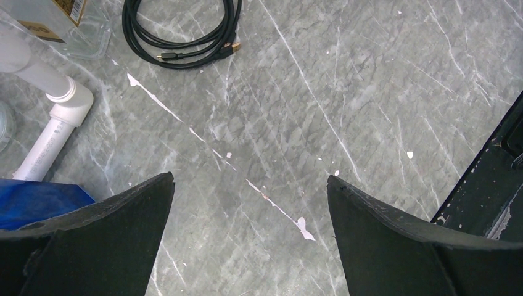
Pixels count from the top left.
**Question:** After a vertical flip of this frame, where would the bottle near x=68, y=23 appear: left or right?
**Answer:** Left

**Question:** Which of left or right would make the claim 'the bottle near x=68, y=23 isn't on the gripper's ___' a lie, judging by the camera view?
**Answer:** Left

